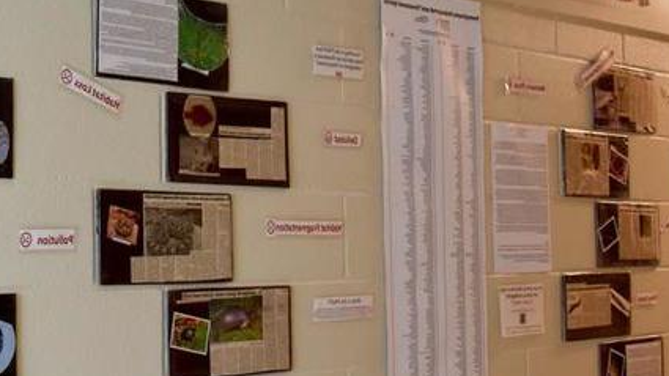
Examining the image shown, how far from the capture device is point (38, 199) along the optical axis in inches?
92.7

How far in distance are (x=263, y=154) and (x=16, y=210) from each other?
66cm

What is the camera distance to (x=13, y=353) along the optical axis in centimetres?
229

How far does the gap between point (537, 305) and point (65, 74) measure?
1.68 meters

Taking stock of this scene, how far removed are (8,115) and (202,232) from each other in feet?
1.74

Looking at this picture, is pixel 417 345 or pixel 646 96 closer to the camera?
pixel 417 345

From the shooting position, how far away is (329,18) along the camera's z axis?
118 inches

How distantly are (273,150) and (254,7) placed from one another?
0.34 metres

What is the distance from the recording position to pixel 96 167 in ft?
8.06

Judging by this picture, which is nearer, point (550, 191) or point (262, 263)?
point (262, 263)

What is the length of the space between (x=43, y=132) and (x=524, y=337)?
5.48 feet

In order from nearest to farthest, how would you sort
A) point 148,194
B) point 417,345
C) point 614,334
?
point 148,194 → point 417,345 → point 614,334

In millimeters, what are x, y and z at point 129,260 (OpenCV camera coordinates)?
(-426, 151, 2494)

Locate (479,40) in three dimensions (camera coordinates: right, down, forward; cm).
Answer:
(40, -41, 338)

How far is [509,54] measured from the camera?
138 inches

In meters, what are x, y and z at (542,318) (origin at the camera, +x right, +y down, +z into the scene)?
(0.60, 0.38, 3.54)

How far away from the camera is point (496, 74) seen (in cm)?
345

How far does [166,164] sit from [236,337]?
0.43 metres

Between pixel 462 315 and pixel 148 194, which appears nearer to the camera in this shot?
pixel 148 194

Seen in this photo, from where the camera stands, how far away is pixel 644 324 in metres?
3.94

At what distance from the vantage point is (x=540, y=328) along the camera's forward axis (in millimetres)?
3529

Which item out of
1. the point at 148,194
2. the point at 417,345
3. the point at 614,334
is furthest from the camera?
the point at 614,334

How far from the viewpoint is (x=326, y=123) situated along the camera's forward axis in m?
2.96
